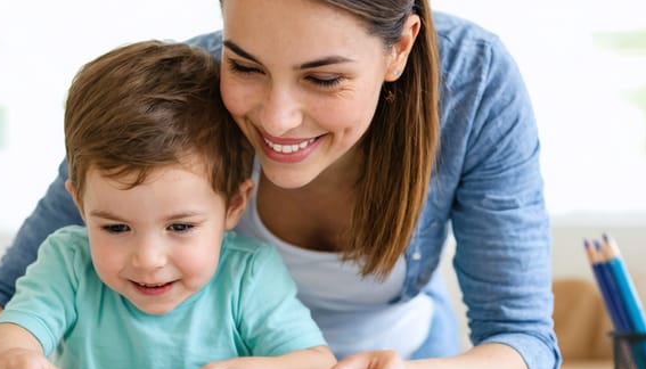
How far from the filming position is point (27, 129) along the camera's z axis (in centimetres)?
445

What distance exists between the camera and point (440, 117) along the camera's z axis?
136 cm

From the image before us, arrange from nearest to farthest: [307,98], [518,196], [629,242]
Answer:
[307,98]
[518,196]
[629,242]

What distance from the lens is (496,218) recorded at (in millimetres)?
1337

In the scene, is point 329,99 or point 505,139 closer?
point 329,99

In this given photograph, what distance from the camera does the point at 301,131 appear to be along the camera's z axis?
118 centimetres

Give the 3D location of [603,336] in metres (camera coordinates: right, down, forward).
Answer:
(0.85, 0.46, 3.40)

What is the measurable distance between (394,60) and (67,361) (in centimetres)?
50

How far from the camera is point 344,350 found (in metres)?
1.59

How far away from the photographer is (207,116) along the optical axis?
47.6 inches

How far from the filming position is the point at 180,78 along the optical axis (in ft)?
4.00

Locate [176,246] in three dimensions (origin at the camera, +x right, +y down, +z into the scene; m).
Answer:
(-0.15, 0.07, 1.16)

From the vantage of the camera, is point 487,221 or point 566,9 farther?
point 566,9

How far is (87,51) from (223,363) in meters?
3.57

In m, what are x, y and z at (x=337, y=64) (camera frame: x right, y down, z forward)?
(0.01, -0.12, 1.13)

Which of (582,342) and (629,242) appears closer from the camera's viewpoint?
(582,342)

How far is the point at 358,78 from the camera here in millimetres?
1156

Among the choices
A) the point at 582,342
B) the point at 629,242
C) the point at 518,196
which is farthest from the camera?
the point at 629,242

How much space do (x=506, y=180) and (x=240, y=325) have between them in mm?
379

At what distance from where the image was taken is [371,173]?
53.6 inches

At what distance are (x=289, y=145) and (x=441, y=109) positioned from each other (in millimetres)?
254

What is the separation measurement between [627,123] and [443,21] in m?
3.12

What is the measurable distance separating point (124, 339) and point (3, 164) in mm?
3455
